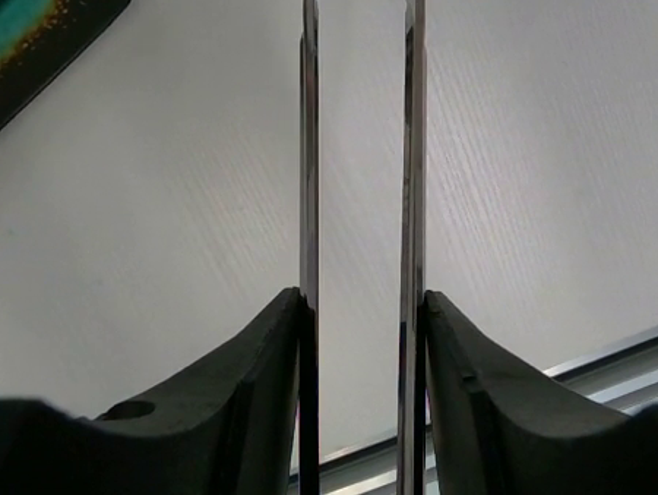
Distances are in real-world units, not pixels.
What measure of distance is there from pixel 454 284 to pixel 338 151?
0.102 metres

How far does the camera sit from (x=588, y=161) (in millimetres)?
307

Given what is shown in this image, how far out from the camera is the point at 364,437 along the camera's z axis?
0.356m

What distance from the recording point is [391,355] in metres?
0.341

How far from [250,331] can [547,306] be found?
26.2 centimetres

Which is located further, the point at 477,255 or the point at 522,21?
the point at 477,255

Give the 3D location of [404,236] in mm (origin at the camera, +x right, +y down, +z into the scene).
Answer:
(43, -6, 320)

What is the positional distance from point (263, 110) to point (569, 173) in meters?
0.172

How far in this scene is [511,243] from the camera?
0.320 meters

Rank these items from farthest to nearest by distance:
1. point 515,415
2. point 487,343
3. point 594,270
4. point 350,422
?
point 350,422 → point 594,270 → point 487,343 → point 515,415

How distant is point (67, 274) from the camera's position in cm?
33.1

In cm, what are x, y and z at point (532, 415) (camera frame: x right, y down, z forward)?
(2.5, 2.1, 6.9)

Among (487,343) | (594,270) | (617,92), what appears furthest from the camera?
(594,270)

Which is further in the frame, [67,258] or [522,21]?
[67,258]

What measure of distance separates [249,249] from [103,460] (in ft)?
0.921

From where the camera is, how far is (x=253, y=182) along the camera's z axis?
0.314m

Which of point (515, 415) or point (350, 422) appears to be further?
point (350, 422)

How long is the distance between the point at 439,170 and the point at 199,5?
151 millimetres

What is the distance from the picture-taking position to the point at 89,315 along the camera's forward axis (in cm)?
33.8

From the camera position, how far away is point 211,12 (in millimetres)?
291

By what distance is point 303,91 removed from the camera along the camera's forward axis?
300 millimetres

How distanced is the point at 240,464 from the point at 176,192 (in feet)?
0.842

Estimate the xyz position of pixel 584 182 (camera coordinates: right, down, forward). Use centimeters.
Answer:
(14.4, -3.7, 31.0)
